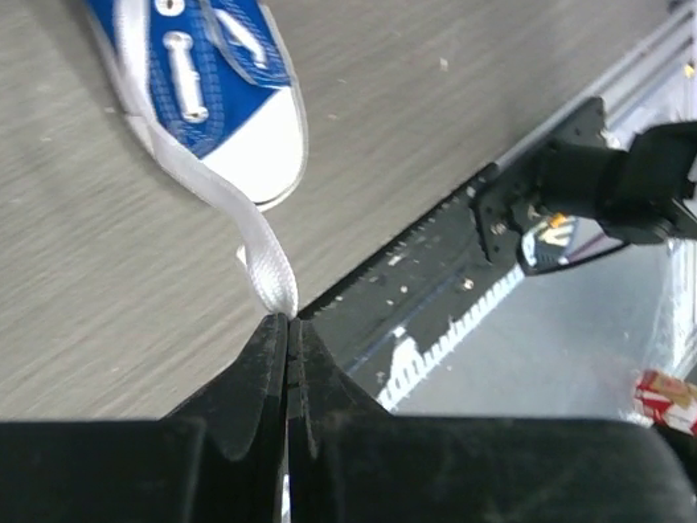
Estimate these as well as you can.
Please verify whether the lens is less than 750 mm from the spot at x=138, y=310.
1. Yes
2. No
1
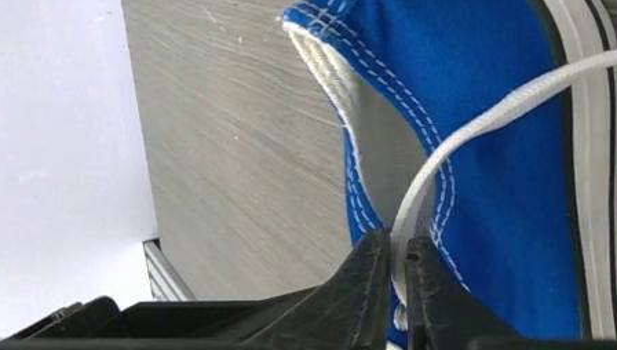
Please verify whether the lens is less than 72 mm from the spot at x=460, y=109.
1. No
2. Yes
1
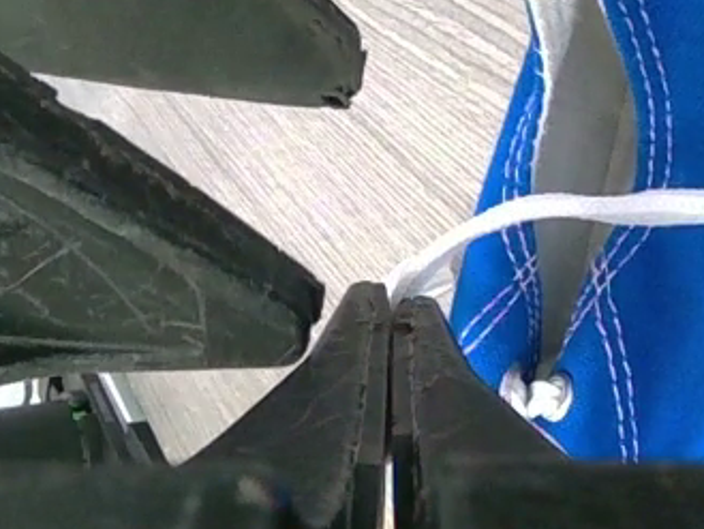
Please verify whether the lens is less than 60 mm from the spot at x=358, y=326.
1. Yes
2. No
2
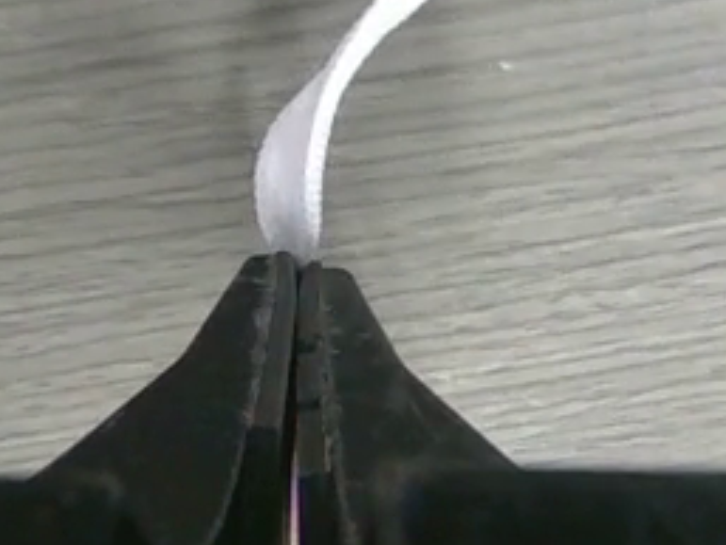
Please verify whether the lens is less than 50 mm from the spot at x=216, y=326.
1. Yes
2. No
2
